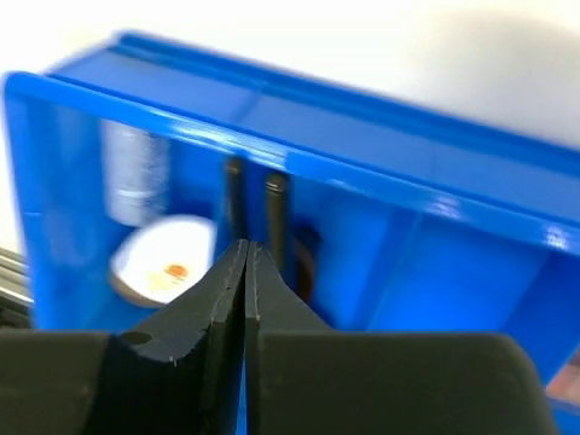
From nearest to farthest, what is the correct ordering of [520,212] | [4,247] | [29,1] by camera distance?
[520,212]
[29,1]
[4,247]

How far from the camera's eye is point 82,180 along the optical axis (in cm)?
24.1

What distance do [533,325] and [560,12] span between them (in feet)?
0.493

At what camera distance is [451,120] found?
227 mm

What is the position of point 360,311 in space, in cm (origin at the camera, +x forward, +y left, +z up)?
(30.0, -4.3, -5.8)

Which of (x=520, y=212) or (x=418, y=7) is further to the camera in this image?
(x=418, y=7)

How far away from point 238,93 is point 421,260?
0.456ft

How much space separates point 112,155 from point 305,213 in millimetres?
111

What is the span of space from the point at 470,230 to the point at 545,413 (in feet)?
0.766

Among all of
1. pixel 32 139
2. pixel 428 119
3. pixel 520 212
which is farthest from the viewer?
pixel 428 119

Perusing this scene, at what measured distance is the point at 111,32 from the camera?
24.4 cm

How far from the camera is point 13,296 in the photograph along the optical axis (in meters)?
0.392

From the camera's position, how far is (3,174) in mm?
323

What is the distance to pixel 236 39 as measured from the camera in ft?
0.760

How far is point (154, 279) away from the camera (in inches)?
11.40

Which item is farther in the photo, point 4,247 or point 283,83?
point 4,247

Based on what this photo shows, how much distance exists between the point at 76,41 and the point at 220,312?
0.227 metres

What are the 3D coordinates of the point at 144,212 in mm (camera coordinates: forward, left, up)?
(263, 82, 3)

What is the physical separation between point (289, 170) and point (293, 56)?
0.090 metres

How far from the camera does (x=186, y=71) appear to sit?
0.720 ft

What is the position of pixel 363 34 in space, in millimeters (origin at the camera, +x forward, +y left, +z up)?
(217, -34, 85)

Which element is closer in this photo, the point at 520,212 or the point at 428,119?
the point at 520,212

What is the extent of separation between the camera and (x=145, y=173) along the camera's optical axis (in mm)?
247
